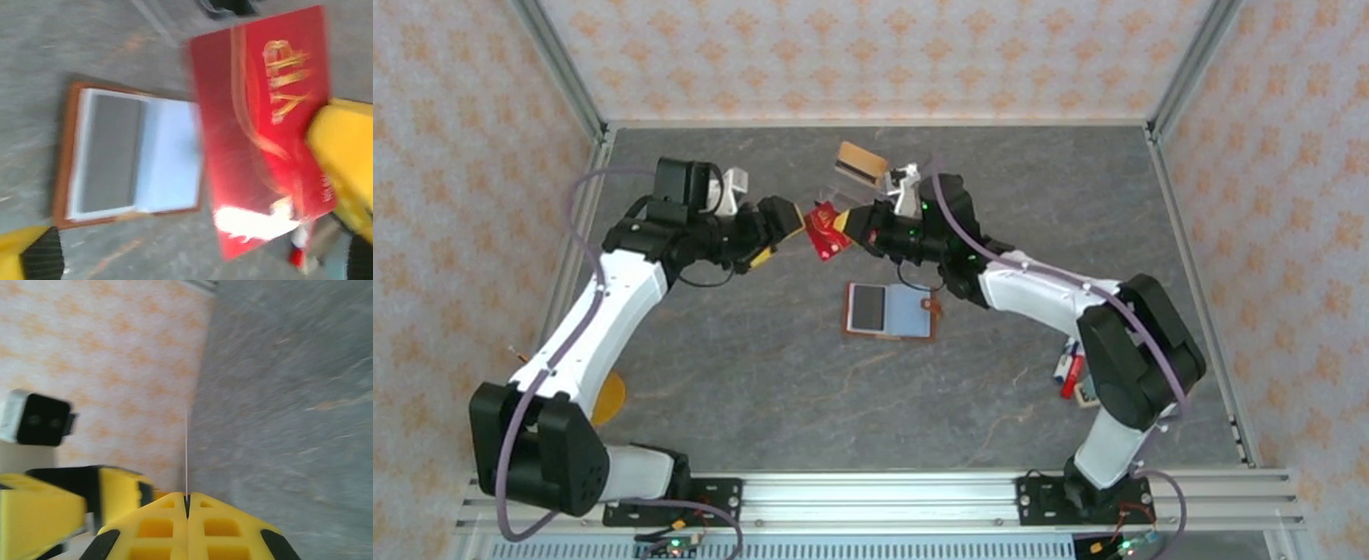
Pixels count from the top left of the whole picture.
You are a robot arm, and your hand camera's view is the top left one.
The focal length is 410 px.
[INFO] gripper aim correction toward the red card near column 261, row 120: 1.9 cm right, 0.4 cm up
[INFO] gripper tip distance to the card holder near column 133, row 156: 23.6 cm
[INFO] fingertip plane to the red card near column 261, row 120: 5.2 cm
